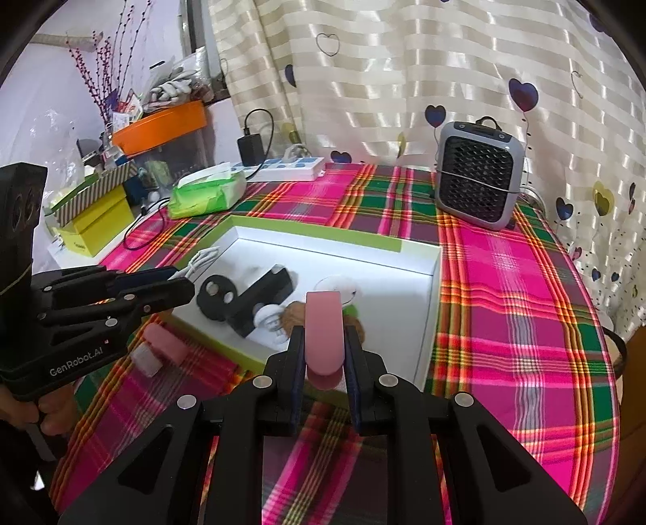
**checking depth order, the point at <454, 247> or the point at <211, 80> nearer the camera?
A) the point at <454, 247> B) the point at <211, 80>**
A

**Tell me the distance from the camera to the point at <481, 313>.
A) 18.3cm B) 13.1cm C) 36.1cm D) 25.7cm**
A

**How far is the point at <384, 210> away from the point at <211, 80>?
A) 32.9cm B) 57.4cm C) 18.8cm D) 100.3cm**
B

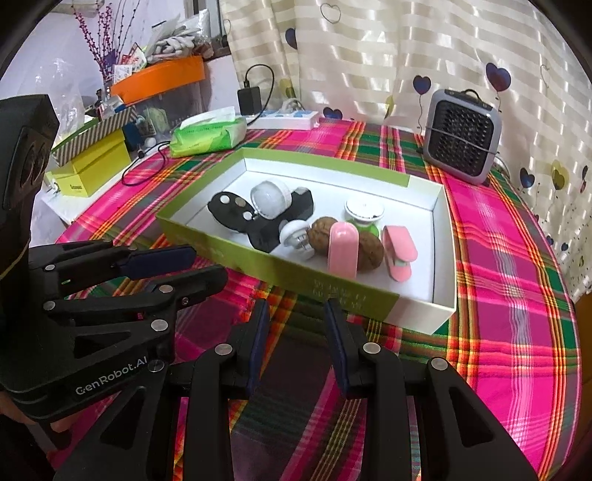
**checking depth order, the point at <296, 245> or the point at <281, 410> nearer the camera?
A) the point at <296, 245> B) the point at <281, 410>**
B

**Tell me the distance from the camera to the point at <148, 159>.
A) 18.0cm B) 39.0cm C) 8.3cm D) 3.8cm**
B

**How far is the point at <130, 405> away from the point at <296, 245>?
A) 28.0cm B) 15.1cm**
B

